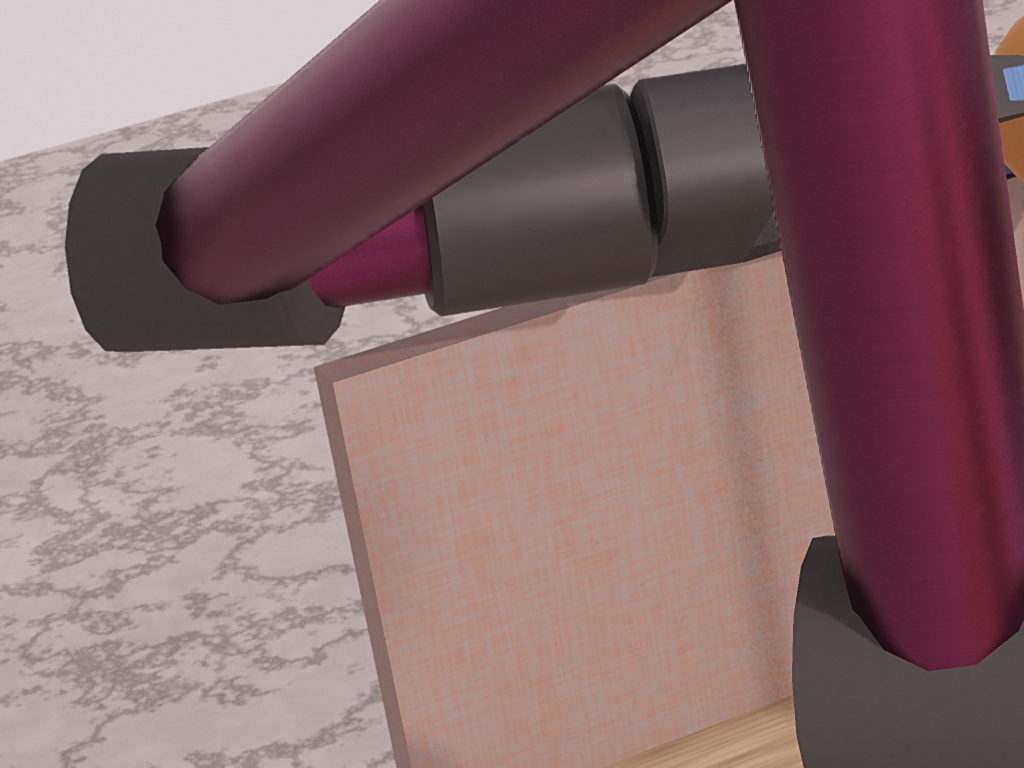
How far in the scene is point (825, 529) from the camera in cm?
104.0

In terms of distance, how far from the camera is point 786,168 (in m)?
0.58

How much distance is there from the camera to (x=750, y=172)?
86.5cm

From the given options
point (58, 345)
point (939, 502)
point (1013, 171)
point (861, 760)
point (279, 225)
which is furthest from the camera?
point (58, 345)

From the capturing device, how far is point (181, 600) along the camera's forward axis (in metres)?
3.12

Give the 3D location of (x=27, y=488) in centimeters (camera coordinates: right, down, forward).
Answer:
(-64.1, 13.8, 350.8)

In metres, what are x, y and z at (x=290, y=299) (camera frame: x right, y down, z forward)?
(-0.072, -0.027, 0.862)

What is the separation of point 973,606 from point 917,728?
37 mm

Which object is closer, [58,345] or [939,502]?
[939,502]

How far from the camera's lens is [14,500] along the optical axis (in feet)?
11.41

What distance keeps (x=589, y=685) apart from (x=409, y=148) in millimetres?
361

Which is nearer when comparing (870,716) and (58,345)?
(870,716)

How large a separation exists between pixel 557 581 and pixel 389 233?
0.601ft

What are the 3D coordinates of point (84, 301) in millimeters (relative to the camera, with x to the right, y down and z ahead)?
(-141, -27, 876)

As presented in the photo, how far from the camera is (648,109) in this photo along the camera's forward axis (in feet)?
2.84

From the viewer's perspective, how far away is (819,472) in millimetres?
1031

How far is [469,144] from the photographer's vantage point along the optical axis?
696 millimetres

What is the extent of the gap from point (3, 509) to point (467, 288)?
8.738 feet

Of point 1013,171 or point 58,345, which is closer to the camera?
point 1013,171

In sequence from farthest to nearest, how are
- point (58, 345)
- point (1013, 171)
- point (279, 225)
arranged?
1. point (58, 345)
2. point (1013, 171)
3. point (279, 225)

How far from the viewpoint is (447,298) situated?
88.3 centimetres

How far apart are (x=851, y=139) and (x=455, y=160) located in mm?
171

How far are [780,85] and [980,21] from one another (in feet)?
0.15
